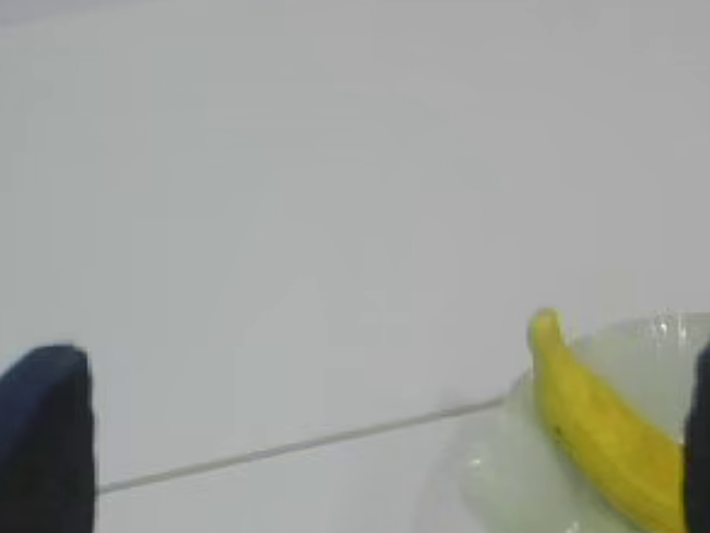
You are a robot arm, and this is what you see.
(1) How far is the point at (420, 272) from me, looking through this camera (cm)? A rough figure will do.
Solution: It's 75 cm away.
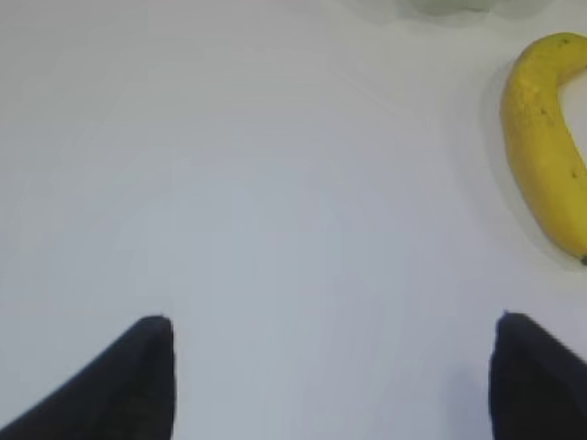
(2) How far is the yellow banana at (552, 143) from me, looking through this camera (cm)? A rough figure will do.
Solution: It's 39 cm away.
